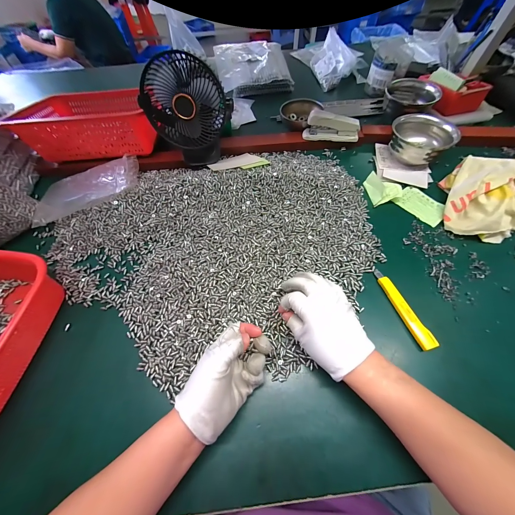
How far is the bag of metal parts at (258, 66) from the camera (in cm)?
74.2
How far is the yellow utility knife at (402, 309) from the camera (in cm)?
33.4
